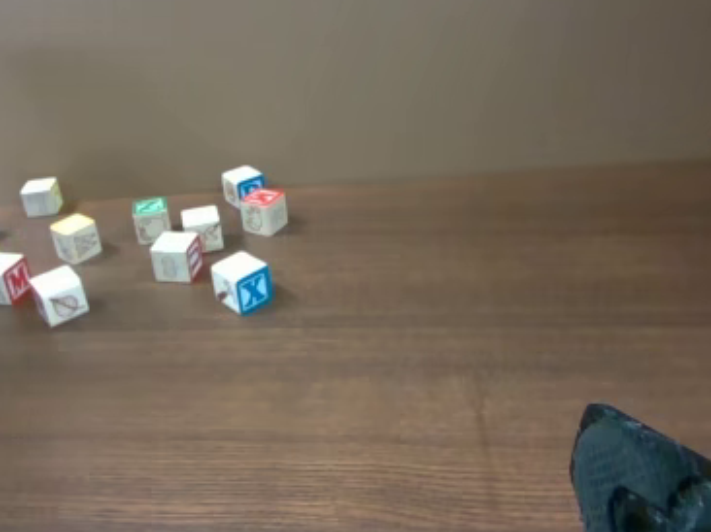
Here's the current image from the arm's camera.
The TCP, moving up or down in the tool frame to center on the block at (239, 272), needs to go 6 inches down.
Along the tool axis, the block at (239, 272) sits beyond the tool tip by 12 inches.
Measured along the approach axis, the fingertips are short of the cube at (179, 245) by 14 inches.
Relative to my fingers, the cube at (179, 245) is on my left.
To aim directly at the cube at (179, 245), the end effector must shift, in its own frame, down.
